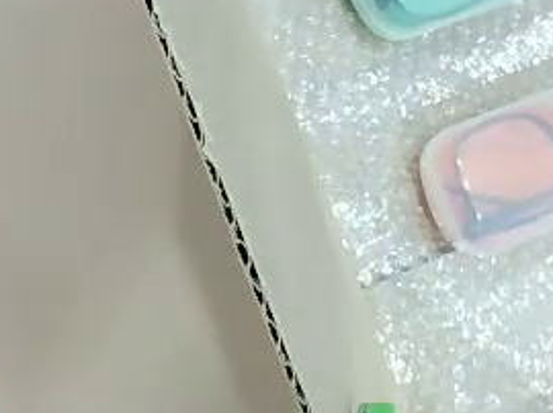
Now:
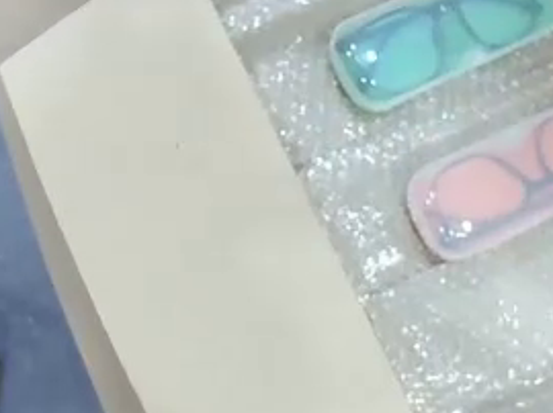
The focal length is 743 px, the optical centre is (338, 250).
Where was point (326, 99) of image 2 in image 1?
[324, 10]
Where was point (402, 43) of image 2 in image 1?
out of view
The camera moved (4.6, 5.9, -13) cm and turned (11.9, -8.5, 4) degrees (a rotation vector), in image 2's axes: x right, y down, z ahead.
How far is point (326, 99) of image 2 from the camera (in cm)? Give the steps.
In image 1: (324, 10)
Lens distortion: too large to triangulate
Estimated depth ≈ 47.0 cm
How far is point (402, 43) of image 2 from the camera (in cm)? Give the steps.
In image 1: out of view, so can't triangulate
Estimated depth ≈ 45.2 cm
